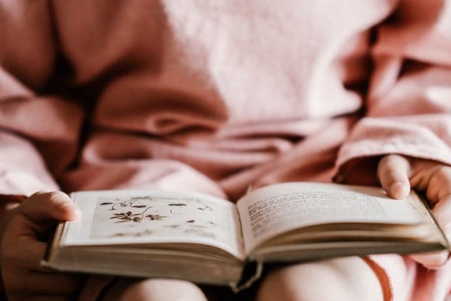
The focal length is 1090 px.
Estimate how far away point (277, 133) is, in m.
0.777
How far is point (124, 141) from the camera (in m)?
0.780
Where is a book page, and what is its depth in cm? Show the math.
Location: (317, 209)
Endpoints: (239, 213), (409, 203)
Size in the image = sqrt((409 - 239)^2 + (213 - 203)^2) = 170 px
Real size: about 9.7 cm
Distance from the camera = focal length * real size / size in the image = 1090 * 9.7 / 170 = 62.2 cm
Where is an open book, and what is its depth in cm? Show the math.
Location: (235, 231)
Endpoints: (51, 241), (433, 221)
Size in the image = sqrt((433 - 51)^2 + (241 - 221)^2) = 383 px
Real size: about 21.0 cm
Distance from the camera = focal length * real size / size in the image = 1090 * 21.0 / 383 = 59.8 cm
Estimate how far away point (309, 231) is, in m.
0.596
